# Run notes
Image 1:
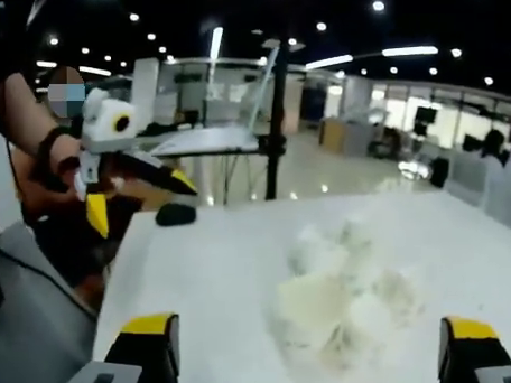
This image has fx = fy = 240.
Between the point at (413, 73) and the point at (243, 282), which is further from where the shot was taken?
the point at (413, 73)
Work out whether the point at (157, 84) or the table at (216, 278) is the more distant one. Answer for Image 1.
the point at (157, 84)
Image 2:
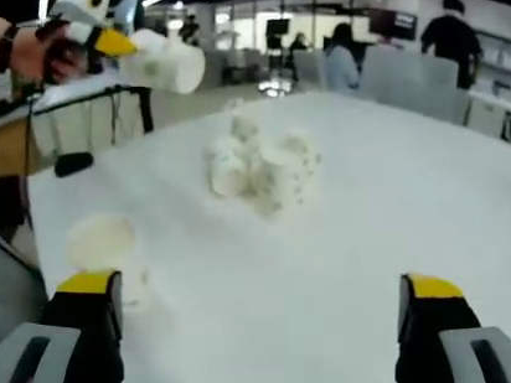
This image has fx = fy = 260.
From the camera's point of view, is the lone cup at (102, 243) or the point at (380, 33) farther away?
the point at (380, 33)
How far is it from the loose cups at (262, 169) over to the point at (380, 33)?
290cm
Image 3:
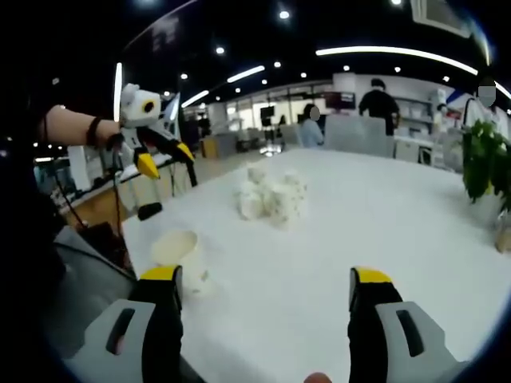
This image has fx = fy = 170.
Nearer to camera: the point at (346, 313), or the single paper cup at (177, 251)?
the point at (346, 313)
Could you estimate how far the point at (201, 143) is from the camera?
491cm
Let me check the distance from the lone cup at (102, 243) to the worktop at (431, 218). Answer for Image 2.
42cm
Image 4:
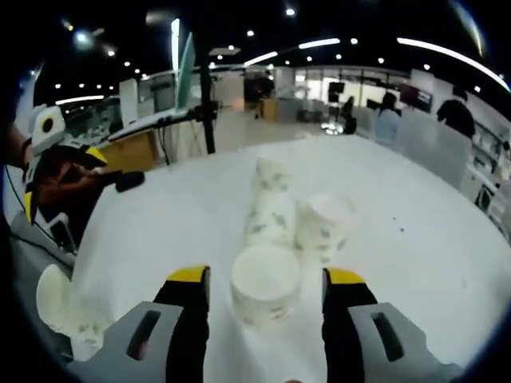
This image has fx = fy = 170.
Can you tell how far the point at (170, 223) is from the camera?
25cm
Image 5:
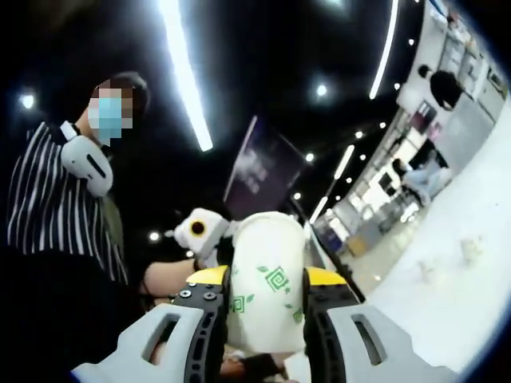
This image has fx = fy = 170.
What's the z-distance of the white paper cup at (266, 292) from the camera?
8cm
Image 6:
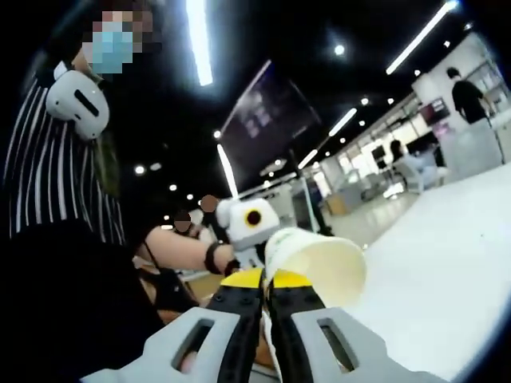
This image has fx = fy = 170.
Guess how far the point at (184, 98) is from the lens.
191cm
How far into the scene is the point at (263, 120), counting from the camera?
66cm
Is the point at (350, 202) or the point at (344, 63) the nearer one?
the point at (344, 63)
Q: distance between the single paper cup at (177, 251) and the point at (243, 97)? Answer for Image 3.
557cm
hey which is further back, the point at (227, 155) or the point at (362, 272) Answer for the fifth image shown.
the point at (362, 272)
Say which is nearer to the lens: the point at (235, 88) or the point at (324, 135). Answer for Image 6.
the point at (235, 88)
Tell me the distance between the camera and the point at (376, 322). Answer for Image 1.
17cm
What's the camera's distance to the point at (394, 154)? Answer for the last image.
174cm
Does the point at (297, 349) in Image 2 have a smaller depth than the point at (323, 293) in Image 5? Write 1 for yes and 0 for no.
0
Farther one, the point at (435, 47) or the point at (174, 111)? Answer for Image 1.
the point at (174, 111)
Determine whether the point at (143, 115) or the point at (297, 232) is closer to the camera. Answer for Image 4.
the point at (297, 232)
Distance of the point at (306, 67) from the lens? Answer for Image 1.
497cm
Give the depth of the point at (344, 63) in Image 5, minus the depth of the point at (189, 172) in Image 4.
160cm
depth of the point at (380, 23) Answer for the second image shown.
219cm
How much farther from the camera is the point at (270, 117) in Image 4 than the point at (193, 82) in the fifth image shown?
334cm
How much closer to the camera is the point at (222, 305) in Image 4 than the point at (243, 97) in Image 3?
460cm
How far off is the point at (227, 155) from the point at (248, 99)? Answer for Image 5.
91cm
